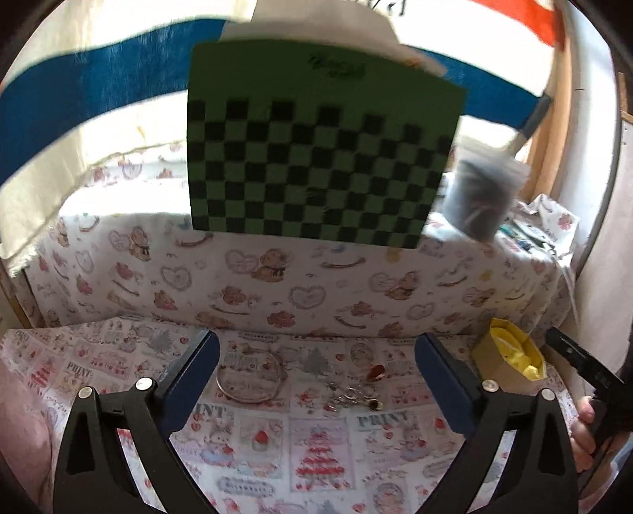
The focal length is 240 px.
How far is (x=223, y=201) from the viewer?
15.2cm

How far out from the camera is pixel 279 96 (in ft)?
0.367

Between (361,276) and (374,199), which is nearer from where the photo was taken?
(374,199)

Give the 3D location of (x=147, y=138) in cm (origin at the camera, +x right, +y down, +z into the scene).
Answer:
(-13.4, -10.1, 14.1)

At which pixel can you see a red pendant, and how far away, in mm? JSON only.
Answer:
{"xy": [376, 372], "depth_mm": 240}

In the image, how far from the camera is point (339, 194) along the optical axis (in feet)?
0.505

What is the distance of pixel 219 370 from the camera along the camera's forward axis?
0.215m

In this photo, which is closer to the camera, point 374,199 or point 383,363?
point 374,199

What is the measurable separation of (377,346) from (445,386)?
8.28 inches

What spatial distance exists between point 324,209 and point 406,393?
8.23 inches

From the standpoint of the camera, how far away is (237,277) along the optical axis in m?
0.217

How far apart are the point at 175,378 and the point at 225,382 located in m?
0.162

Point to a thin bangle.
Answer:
(249, 376)

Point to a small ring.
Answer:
(376, 404)

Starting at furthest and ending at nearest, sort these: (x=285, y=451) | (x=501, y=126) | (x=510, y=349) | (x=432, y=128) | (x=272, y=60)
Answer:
(x=510, y=349)
(x=501, y=126)
(x=285, y=451)
(x=432, y=128)
(x=272, y=60)

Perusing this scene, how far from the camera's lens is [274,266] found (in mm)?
214

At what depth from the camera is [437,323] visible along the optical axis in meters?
0.281

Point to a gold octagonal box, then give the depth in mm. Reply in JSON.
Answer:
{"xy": [510, 360], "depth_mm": 205}

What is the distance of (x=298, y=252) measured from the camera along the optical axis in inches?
8.13

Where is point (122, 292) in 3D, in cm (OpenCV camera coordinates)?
(-23.0, 3.4, 22.2)

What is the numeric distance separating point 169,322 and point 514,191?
43.1 centimetres

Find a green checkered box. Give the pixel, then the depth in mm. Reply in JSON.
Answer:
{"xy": [316, 158], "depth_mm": 138}
